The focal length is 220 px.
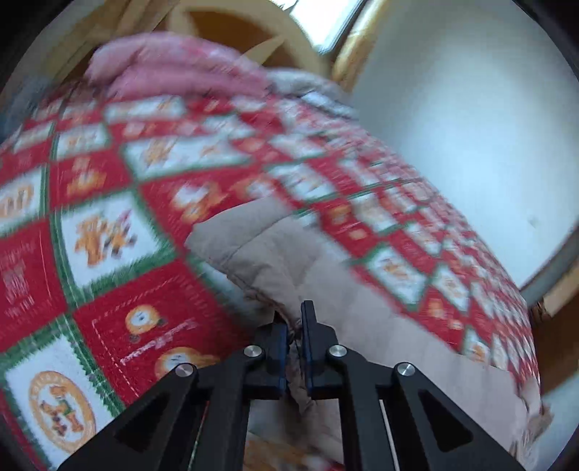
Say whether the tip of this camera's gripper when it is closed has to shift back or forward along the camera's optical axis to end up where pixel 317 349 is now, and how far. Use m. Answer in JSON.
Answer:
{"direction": "back", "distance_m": 0.050}

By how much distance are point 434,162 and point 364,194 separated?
5.864 feet

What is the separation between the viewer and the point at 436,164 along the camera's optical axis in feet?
5.153

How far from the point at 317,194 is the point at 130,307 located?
260 millimetres

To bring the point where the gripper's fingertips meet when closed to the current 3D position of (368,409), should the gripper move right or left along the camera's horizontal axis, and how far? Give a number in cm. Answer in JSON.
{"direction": "right", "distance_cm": 2.2}

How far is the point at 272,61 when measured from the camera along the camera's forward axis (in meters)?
0.907

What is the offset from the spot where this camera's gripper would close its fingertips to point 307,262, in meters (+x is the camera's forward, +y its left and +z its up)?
(0.046, -0.013, 0.024)

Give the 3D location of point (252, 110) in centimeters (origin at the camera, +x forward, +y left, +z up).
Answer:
(45.7, 9.7, 33.5)

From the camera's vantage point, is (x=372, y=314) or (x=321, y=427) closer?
(x=321, y=427)

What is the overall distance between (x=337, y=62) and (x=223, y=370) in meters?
1.876

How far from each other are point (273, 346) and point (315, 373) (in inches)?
0.82

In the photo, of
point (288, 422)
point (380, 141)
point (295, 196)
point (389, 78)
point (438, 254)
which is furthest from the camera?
point (389, 78)

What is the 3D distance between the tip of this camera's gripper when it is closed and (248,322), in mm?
35

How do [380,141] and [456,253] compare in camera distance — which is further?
[380,141]

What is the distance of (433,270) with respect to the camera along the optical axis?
308 millimetres

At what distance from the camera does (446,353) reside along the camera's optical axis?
0.555 feet

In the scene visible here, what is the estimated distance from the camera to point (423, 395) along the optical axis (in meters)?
0.052

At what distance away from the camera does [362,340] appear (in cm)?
15.4

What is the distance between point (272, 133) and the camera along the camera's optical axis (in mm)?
400

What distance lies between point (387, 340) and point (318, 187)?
0.231 meters

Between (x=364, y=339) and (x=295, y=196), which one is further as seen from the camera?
(x=295, y=196)

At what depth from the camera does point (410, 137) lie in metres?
1.627

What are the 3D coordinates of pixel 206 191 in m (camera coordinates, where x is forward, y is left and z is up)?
(0.208, 0.086, 0.058)

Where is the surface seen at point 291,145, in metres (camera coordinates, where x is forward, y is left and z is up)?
(0.386, 0.000, 0.194)

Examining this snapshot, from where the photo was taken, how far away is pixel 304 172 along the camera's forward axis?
1.087 feet

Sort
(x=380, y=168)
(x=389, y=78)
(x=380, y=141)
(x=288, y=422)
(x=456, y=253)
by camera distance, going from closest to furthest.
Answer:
(x=288, y=422) → (x=456, y=253) → (x=380, y=168) → (x=380, y=141) → (x=389, y=78)

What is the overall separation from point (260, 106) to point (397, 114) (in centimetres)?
174.9
